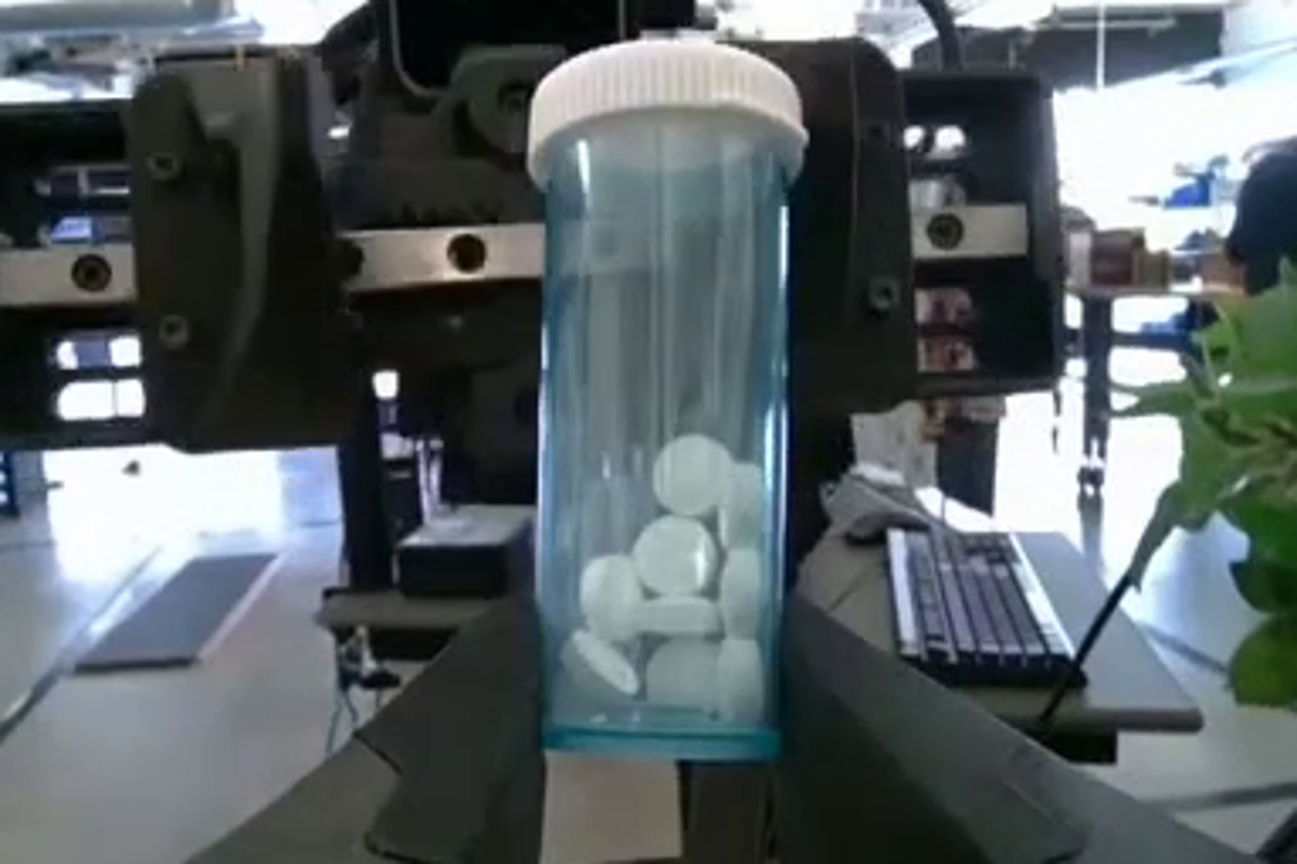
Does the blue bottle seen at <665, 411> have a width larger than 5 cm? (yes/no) no
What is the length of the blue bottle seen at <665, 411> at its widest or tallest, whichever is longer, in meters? 0.065 m
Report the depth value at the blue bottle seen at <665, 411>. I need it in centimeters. 9.7 cm
